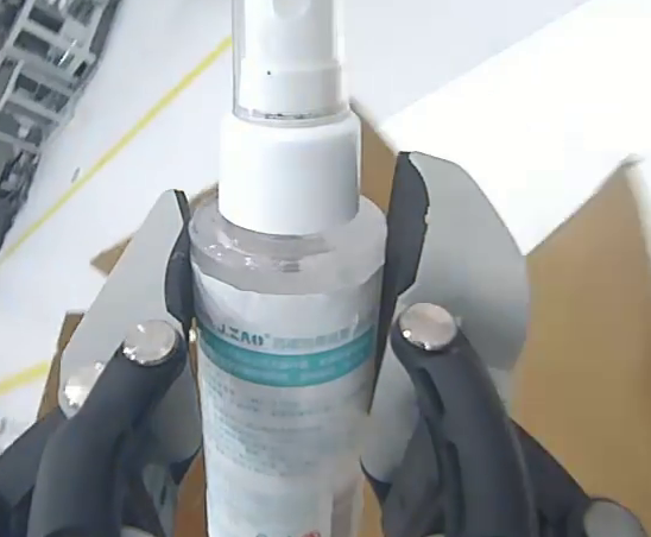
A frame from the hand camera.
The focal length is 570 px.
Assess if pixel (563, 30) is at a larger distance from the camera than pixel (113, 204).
No.
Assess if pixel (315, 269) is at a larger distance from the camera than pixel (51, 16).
No.
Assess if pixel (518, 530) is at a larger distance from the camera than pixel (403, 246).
No.
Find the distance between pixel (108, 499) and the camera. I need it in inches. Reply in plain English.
Close to 2.7 in.
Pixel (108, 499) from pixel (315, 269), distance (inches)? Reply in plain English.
Around 1.9 in.
